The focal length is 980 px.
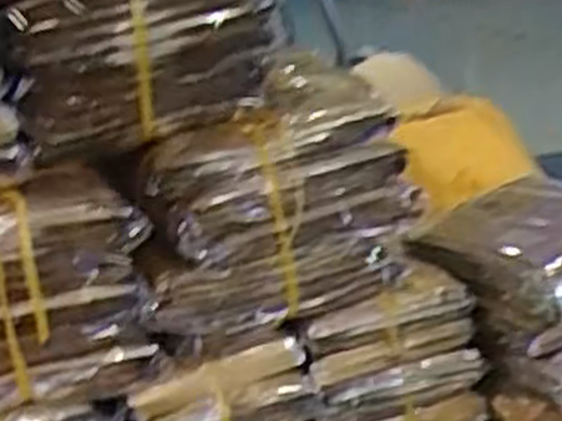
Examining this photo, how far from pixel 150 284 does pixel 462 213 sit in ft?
1.776

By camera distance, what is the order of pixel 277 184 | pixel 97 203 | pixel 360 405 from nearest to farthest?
pixel 97 203 < pixel 277 184 < pixel 360 405

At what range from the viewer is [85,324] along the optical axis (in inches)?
48.17

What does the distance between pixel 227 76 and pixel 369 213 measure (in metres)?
0.282

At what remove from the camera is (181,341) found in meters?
1.289

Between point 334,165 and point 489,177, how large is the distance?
94.5cm

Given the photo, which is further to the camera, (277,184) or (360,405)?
(360,405)

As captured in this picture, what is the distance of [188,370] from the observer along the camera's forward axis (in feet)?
4.279

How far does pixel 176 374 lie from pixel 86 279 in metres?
0.191

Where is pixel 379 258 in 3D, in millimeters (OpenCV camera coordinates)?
(138, 67, 1397)

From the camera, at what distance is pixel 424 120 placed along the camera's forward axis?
91.76 inches

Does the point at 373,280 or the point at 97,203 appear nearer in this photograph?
the point at 97,203

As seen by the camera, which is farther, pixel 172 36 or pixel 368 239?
pixel 368 239

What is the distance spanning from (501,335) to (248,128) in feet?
1.606

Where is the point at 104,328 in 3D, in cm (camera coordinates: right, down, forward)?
(-22.4, 15.0, 123.4)

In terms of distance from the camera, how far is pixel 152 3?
3.846 ft

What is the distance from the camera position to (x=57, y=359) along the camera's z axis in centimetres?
123.4

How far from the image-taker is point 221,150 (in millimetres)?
1265

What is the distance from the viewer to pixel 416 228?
4.714 feet

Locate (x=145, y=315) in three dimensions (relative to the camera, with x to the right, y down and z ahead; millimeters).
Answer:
(-174, 135, 1248)

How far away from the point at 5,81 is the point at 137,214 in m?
0.231

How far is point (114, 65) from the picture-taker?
1.189 meters

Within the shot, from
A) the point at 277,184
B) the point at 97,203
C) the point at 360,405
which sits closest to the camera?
the point at 97,203
